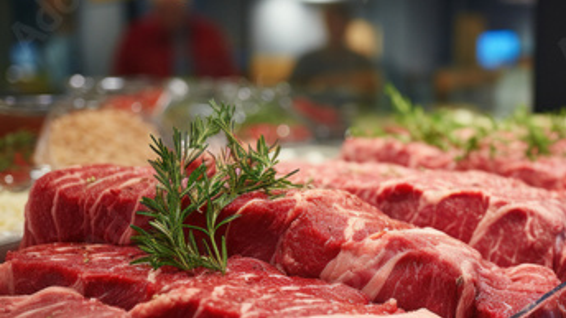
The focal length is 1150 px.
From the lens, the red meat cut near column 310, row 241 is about 70.1 cm away.
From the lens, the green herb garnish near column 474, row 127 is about 100.7 cm away.
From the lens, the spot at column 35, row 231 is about 74.8 cm away.
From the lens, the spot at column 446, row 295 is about 68.8 cm away.
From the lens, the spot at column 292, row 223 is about 70.6 cm away.
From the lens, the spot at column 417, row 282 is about 68.8 cm away.
